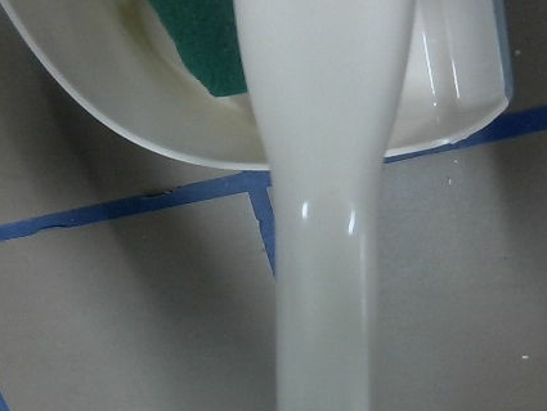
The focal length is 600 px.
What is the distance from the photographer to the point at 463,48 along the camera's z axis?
241mm

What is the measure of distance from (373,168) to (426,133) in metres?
0.127

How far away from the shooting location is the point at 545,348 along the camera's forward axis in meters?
0.274

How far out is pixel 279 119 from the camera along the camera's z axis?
0.130 metres

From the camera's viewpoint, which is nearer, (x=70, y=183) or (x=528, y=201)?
(x=528, y=201)

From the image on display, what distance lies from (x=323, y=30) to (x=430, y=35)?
0.132m

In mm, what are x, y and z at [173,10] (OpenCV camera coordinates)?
(-38, -74, 232)

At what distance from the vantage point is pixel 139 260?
330mm

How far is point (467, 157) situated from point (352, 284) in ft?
0.491

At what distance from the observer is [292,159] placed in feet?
0.424

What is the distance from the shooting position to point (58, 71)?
0.218 m

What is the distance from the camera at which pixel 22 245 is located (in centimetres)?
35.4

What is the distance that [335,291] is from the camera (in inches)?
4.97

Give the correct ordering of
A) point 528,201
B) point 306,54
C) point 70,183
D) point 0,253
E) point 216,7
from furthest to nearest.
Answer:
point 0,253 → point 70,183 → point 528,201 → point 216,7 → point 306,54

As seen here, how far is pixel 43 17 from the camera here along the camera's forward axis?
0.230 meters

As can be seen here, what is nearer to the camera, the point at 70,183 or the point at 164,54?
the point at 164,54

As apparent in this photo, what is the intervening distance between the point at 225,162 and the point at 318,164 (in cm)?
10.6

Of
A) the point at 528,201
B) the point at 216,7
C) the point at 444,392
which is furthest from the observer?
the point at 444,392

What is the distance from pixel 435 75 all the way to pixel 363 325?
15.2cm

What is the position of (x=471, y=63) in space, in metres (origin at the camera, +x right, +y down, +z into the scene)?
(0.079, -0.056, 0.242)

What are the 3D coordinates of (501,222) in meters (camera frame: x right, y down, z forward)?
(0.099, 0.007, 0.260)

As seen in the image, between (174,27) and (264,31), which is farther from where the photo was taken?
(174,27)

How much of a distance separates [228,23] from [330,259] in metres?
0.130
